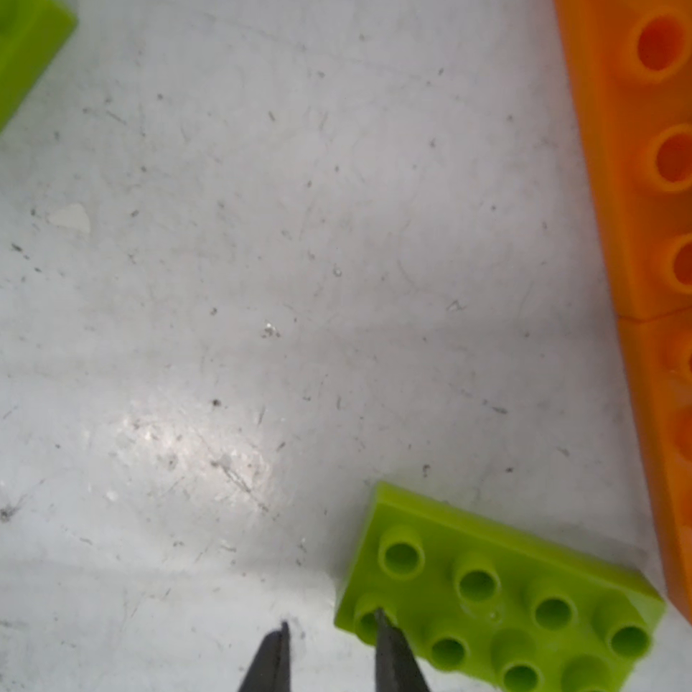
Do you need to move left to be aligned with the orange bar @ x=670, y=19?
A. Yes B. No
B. No
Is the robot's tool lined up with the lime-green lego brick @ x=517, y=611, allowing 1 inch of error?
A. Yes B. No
B. No
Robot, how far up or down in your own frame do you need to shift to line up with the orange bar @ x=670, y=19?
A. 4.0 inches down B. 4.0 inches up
B. 4.0 inches up
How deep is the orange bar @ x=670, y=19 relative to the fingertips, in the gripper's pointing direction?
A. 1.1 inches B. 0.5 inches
A. 1.1 inches
